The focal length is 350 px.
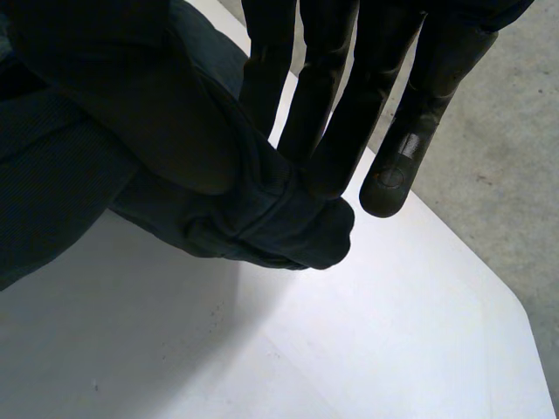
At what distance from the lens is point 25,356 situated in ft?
0.499

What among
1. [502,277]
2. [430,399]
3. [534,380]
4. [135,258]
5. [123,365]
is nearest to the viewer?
[123,365]

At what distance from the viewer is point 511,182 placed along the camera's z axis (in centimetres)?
60.7

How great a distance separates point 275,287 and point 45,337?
0.517 feet

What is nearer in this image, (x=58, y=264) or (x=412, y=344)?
(x=58, y=264)

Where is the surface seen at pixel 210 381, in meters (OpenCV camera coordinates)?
(-0.038, 0.099, 0.195)

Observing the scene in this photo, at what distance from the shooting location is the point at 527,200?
23.78 inches

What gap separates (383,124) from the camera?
67.1cm

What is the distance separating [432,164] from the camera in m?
0.655

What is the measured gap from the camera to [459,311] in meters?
0.460

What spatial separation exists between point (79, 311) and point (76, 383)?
35 millimetres

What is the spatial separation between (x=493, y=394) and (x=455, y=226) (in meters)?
0.358

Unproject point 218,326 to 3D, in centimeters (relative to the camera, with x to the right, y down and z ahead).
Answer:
(-3.7, 7.7, 22.1)

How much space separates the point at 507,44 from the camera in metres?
0.548

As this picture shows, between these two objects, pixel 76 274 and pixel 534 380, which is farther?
pixel 534 380

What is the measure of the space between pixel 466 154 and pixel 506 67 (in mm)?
152

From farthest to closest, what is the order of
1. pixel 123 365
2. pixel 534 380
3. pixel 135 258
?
pixel 534 380 → pixel 135 258 → pixel 123 365

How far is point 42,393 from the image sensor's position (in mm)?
147

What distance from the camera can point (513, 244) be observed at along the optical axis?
63.6cm

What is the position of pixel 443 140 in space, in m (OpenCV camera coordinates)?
(0.309, -0.122, 0.635)

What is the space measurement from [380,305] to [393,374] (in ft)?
0.234

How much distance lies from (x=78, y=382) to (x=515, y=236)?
713 millimetres

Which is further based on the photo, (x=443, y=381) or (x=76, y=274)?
(x=443, y=381)
